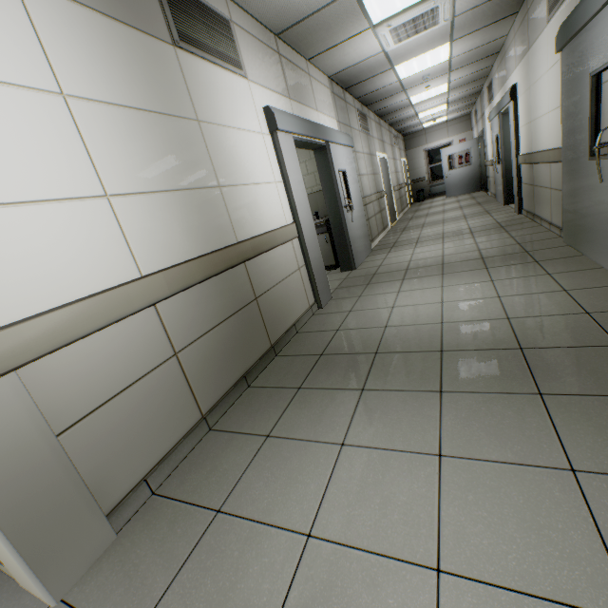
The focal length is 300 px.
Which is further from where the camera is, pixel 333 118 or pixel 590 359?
pixel 333 118

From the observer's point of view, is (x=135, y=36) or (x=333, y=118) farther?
(x=333, y=118)

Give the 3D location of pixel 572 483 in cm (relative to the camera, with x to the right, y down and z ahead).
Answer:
(106, 71, 120)

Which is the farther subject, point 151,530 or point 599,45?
point 599,45

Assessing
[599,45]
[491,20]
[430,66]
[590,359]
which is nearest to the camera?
[590,359]

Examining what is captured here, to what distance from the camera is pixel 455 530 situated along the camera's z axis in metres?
1.15

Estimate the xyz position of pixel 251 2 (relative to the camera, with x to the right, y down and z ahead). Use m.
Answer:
(-0.53, -3.00, 3.03)

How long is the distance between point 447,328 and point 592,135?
2334 millimetres

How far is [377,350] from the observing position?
102 inches

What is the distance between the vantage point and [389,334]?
9.14 feet

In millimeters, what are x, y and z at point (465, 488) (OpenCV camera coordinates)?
(683, 784, 1290)

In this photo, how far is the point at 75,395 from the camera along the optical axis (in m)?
1.45

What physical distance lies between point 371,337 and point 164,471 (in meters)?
1.90

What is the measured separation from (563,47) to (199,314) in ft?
15.0

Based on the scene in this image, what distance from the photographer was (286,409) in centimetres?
213

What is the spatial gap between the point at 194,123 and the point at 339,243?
3415mm

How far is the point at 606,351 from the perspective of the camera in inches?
72.8

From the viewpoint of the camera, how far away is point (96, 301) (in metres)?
1.53

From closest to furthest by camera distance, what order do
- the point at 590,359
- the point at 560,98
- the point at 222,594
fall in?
1. the point at 222,594
2. the point at 590,359
3. the point at 560,98

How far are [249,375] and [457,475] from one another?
1.69 meters

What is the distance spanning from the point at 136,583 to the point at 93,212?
1741 millimetres

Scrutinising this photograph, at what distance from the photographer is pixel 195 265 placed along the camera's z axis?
2.13 metres

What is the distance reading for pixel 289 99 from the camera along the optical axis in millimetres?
3900
